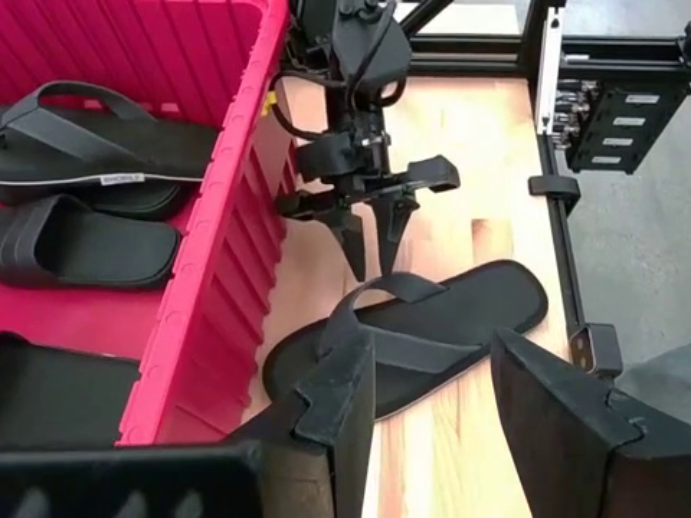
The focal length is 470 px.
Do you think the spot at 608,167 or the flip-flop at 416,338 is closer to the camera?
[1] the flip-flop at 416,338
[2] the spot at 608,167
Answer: 1
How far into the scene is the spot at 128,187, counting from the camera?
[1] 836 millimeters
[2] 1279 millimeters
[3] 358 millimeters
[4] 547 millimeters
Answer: 4
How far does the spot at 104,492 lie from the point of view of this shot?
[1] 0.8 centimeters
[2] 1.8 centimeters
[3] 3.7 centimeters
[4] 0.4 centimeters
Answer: 3
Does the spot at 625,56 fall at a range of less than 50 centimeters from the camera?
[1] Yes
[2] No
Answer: 2
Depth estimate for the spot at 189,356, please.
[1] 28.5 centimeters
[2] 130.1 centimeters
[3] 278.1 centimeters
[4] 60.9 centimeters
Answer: 1
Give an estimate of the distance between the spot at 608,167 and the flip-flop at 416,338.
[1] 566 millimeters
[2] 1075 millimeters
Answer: 1
